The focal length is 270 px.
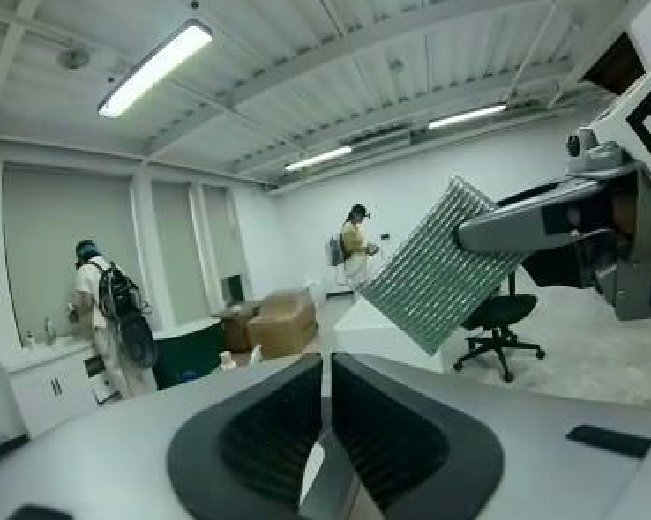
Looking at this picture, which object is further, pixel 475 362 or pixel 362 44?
pixel 475 362

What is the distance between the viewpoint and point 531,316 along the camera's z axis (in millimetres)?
2310

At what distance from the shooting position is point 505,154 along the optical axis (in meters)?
3.78

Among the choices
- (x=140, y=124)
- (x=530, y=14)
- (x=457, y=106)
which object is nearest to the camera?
(x=530, y=14)

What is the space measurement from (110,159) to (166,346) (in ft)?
7.28

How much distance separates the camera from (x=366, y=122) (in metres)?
3.38

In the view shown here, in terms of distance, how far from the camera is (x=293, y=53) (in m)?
1.86

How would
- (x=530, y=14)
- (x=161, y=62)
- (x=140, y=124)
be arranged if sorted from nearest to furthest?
(x=161, y=62), (x=530, y=14), (x=140, y=124)

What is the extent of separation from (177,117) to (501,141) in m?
4.88

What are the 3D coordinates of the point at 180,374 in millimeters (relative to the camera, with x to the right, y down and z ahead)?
(-1455, 1208, 2471)

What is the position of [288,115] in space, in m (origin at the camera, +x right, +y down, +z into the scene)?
(-0.469, -1.808, 3.001)

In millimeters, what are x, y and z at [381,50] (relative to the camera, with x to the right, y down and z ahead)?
(545, -1948, 1996)

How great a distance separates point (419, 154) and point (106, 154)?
4.65 m

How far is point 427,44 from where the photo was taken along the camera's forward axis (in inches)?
77.45

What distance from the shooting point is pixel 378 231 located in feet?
15.53

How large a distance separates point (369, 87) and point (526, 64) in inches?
77.03

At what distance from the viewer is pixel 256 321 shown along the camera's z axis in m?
3.08

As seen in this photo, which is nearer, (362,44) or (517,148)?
(362,44)

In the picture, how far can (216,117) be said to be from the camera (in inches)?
90.79

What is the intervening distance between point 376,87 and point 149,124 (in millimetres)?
2669

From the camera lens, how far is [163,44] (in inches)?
43.07

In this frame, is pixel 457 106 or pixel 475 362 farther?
pixel 457 106

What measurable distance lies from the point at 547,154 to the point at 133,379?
6.26 meters
